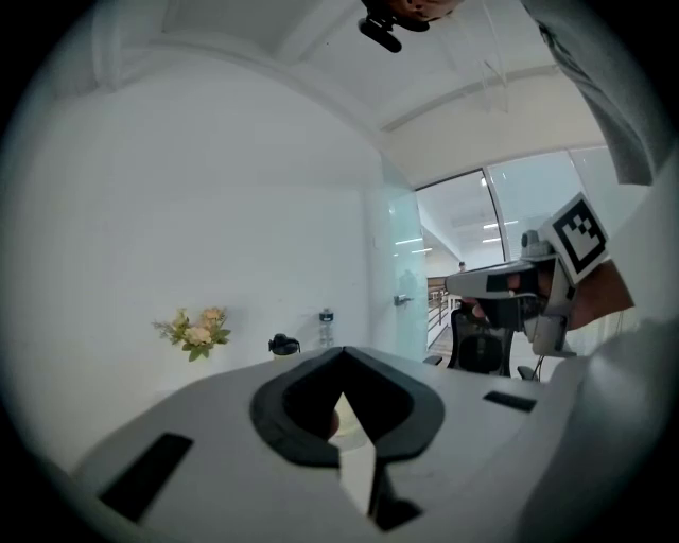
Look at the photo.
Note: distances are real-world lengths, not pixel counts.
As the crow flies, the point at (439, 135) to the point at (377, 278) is 1745 mm.
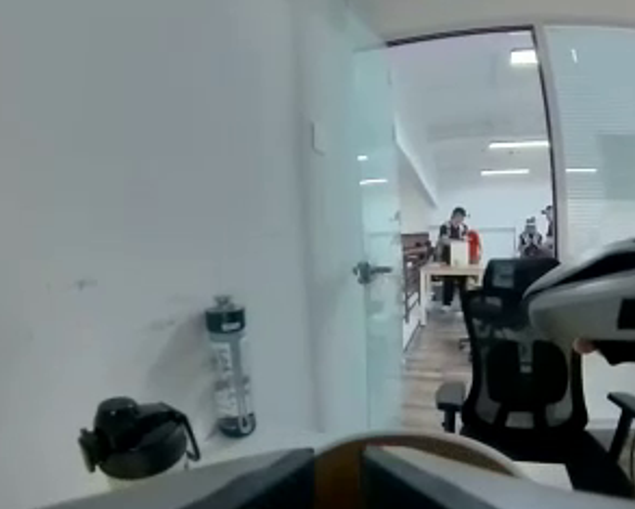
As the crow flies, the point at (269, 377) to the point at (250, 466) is 681 mm.
